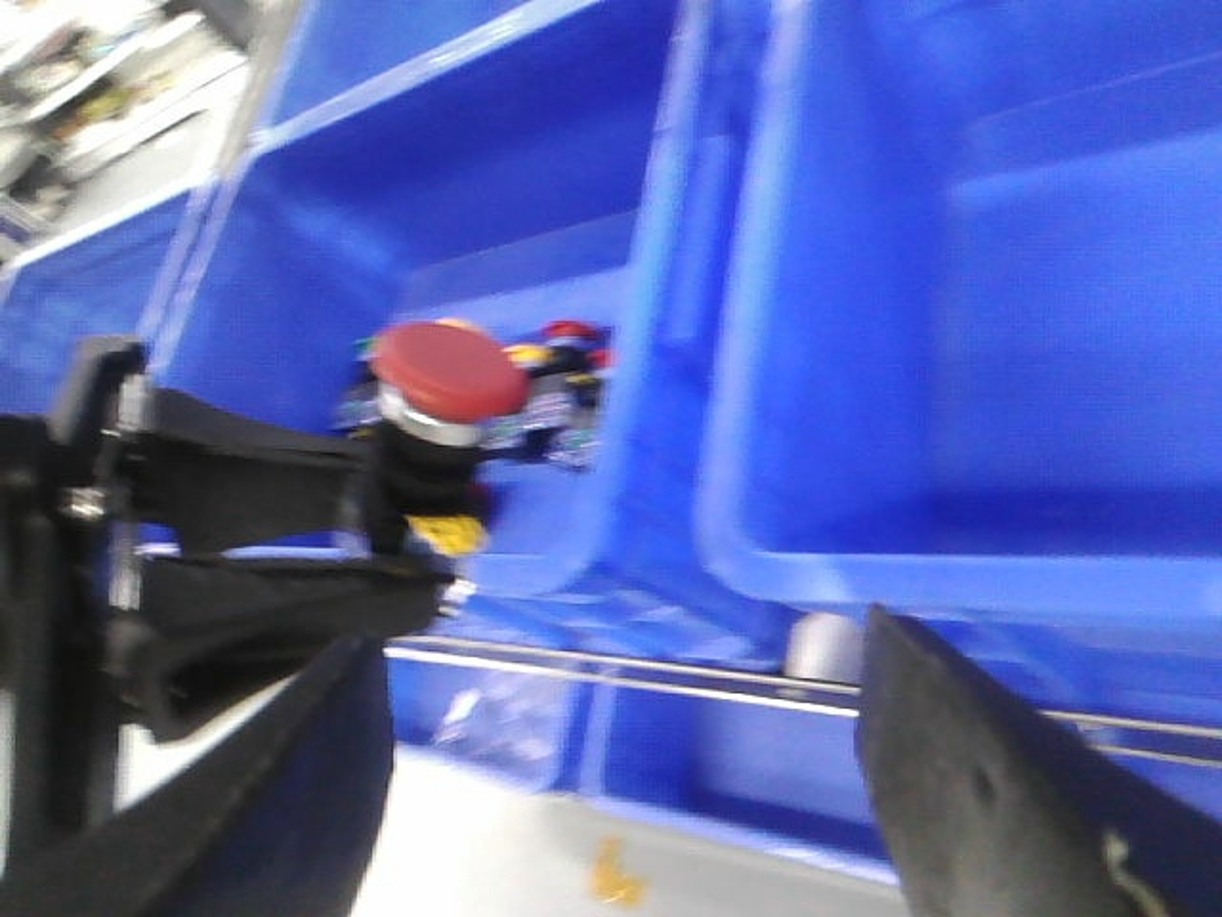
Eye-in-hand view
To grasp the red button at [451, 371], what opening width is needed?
approx. 0.037 m

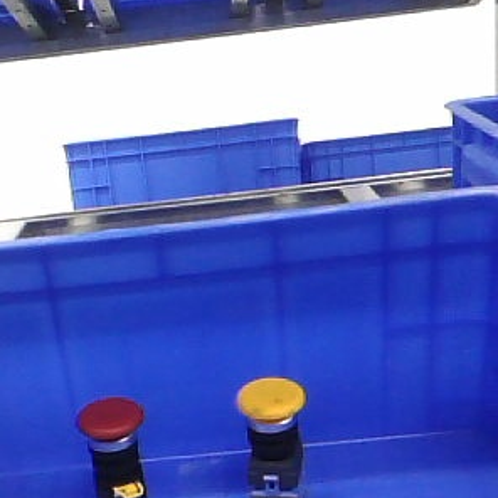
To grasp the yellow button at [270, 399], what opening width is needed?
approx. 0.037 m

